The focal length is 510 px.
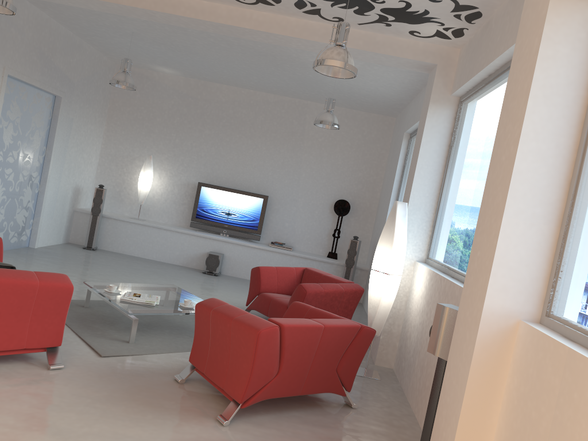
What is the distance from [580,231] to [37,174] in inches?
309

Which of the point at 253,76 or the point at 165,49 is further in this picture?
the point at 253,76

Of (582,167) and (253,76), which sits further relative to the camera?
(253,76)

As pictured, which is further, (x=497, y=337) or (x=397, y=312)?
(x=397, y=312)

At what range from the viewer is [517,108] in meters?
2.79

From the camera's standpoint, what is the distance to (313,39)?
17.9ft

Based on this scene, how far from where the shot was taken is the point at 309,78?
26.3ft

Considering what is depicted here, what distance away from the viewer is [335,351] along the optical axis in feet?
12.7

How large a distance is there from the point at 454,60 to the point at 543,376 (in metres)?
3.95

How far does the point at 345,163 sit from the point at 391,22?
4.80 metres

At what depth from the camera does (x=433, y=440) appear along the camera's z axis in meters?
3.08

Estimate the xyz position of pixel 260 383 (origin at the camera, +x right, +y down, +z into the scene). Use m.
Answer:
(-0.23, 1.13, 3.53)

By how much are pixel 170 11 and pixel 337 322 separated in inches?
151

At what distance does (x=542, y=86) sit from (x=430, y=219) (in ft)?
9.53

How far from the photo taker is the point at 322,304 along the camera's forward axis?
5.83m

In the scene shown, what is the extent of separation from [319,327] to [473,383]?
1.24m

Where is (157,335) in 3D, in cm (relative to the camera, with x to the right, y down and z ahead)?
(-135, 114, 502)

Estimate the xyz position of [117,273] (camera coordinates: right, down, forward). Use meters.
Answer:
(-2.63, 0.79, 7.57)

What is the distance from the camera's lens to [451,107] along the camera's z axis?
5421mm

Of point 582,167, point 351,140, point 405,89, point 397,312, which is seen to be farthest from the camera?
point 351,140

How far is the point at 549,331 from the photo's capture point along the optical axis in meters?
2.49

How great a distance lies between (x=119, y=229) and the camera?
9.38 m

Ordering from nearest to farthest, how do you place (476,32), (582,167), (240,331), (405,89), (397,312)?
1. (582,167)
2. (240,331)
3. (476,32)
4. (397,312)
5. (405,89)
